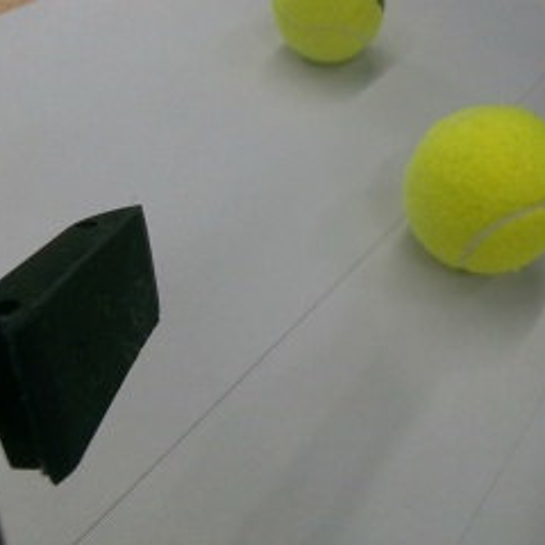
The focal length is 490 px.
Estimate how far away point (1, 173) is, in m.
0.234
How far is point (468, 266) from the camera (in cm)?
19.6
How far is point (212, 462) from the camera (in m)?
0.163
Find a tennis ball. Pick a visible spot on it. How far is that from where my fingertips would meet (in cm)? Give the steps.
Where the fingertips would meet: pixel (364, 251), depth ≈ 10.8 cm
Tennis ball: pixel (489, 185), depth ≈ 17.1 cm
Forward = object depth - fingertip depth = 17.1 - 10.8 = 6.3 cm
Right of the fingertips ≈ 4.6 cm
Down from the fingertips ≈ -2.6 cm
Total distance = sqrt(forward^2 + right^2 + down^2) = sqrt(6.3^2 + 4.6^2 + (-2.6)^2) = 8.2 cm
